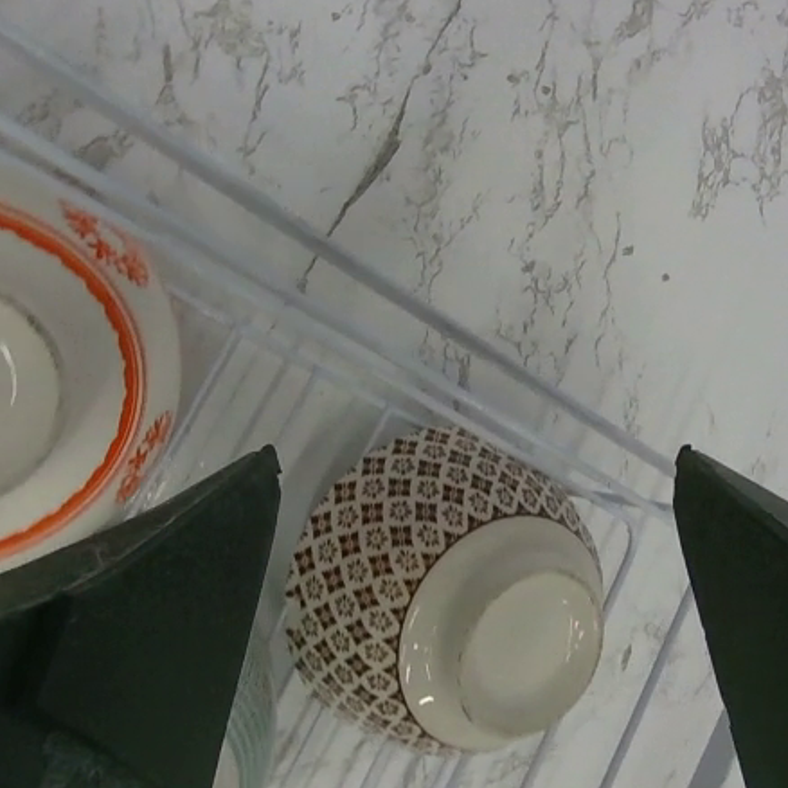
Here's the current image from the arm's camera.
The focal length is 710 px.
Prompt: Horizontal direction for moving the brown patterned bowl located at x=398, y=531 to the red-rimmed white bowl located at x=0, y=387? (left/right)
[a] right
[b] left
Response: b

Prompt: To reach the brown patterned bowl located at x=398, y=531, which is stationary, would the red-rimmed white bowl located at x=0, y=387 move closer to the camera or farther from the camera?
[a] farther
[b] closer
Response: a

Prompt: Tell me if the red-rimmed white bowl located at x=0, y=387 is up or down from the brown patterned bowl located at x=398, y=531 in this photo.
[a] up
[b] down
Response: a

